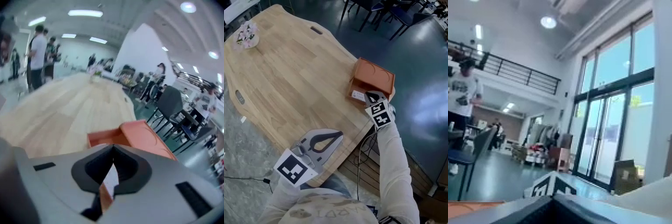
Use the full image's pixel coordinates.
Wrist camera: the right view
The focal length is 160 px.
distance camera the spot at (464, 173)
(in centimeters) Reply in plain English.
The depth of the spot at (464, 173) is 133.3 centimeters.
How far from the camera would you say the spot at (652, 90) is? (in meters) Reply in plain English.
The depth of the spot at (652, 90) is 3.315 meters.
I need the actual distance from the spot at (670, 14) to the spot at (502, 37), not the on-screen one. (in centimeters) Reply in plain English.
A string stretched from the spot at (670, 14) to the spot at (502, 37) would measure 532.4 centimeters.
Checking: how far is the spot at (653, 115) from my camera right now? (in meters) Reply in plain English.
From the viewpoint of this photo, the spot at (653, 115) is 2.675 meters away.
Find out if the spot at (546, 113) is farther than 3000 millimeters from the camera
Yes.
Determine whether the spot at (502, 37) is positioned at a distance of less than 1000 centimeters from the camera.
Yes.
